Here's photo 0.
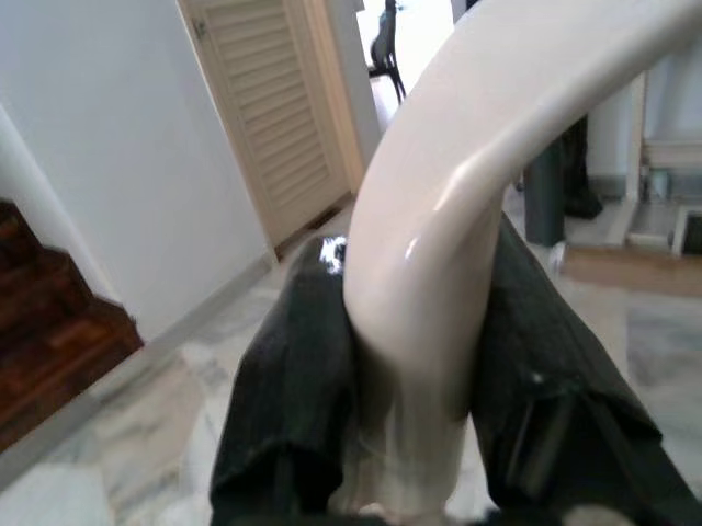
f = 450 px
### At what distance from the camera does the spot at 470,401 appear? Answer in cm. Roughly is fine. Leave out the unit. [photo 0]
7

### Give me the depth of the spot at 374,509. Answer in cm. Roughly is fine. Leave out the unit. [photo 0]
7

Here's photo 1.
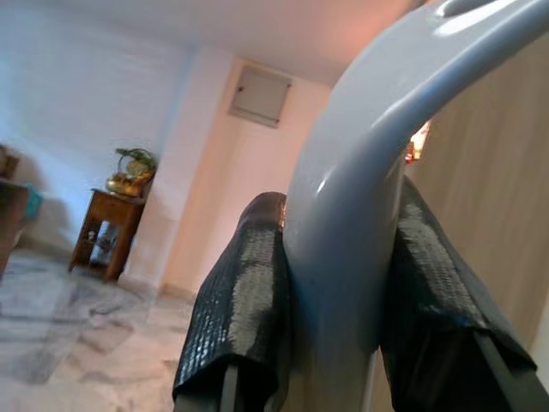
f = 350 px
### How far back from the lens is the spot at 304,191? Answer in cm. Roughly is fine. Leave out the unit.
6

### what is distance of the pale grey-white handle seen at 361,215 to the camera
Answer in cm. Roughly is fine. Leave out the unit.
6

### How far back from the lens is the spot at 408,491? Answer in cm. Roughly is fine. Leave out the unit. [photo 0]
8

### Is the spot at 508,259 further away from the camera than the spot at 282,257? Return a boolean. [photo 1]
True

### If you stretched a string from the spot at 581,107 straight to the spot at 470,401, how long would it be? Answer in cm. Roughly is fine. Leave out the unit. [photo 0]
5

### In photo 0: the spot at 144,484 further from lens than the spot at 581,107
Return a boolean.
True

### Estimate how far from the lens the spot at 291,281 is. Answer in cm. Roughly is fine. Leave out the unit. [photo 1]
7

